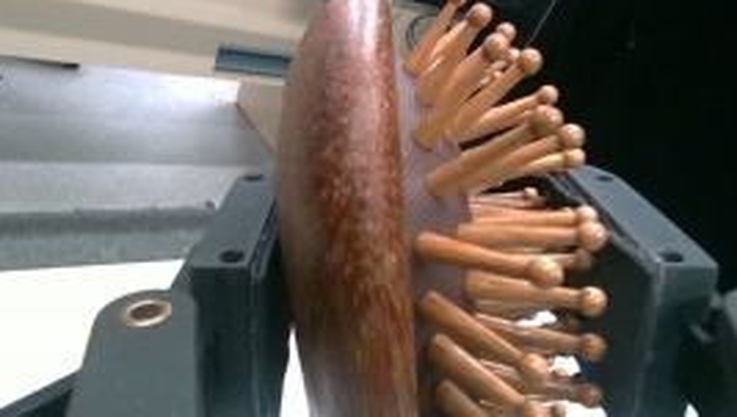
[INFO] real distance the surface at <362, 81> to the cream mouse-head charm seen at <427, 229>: Not in this picture
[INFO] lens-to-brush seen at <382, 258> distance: 7 cm
